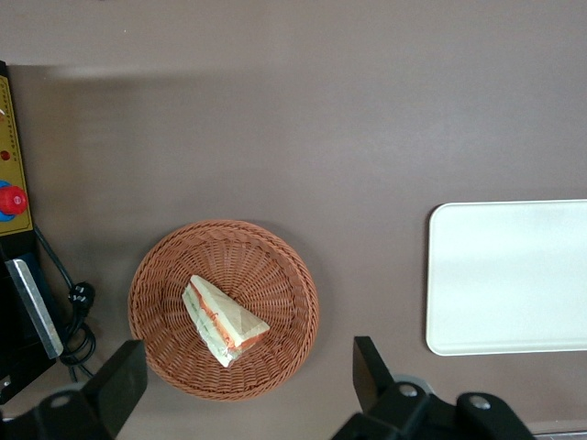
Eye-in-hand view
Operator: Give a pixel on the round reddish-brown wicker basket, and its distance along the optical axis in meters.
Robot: 283,274, 0.58m
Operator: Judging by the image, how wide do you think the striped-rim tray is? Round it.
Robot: There isn't a striped-rim tray in this view.
